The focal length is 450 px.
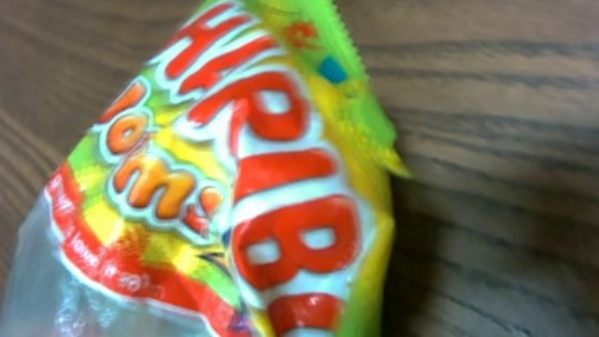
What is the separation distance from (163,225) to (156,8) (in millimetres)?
115

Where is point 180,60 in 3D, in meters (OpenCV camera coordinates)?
(-0.028, -0.026, 0.107)

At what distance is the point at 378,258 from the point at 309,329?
0.02 m

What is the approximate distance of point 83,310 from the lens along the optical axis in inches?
3.55

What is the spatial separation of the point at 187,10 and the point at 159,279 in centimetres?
11.0

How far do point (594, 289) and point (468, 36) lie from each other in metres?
0.06

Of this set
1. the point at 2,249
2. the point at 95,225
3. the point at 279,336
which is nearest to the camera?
the point at 279,336

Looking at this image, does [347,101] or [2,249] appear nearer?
[347,101]

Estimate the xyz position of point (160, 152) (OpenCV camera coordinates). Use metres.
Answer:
(-0.029, -0.003, 0.093)

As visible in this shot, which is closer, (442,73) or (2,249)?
(442,73)

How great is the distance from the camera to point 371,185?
8.3 cm

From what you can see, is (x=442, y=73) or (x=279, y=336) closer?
(x=279, y=336)

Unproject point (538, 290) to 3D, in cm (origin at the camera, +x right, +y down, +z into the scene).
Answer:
(4.7, 2.4, 8.6)

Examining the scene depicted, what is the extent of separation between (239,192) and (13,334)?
67 millimetres

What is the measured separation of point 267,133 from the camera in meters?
0.08

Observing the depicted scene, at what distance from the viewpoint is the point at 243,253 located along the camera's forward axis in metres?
0.08

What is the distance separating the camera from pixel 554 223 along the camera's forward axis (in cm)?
8.7

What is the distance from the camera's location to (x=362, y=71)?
118 millimetres

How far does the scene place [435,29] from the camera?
11.0cm

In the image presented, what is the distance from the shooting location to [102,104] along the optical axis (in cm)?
17.9

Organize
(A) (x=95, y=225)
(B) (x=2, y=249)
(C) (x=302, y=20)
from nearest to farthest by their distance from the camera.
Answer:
(A) (x=95, y=225)
(C) (x=302, y=20)
(B) (x=2, y=249)

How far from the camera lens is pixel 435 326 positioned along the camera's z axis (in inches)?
3.72

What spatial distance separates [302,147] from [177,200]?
28mm
